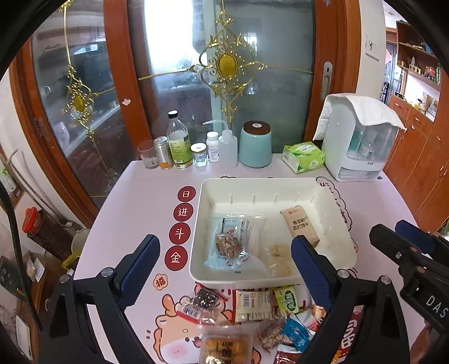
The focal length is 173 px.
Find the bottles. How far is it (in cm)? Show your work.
Pixel: (179, 146)
Edge pixels: (167, 141), (189, 137)
Size in the image = √((189 − 167)² + (141 − 137)²) = 22 px
True size ≈ 7.2 cm
Depth = focal length × true size ÷ size in the image = 173 × 7.2 ÷ 22 = 56.6 cm
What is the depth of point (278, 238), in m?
0.387
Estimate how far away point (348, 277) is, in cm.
6.0
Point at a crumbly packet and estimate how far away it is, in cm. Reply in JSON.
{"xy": [277, 260], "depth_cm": 31.0}
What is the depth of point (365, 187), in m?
0.482
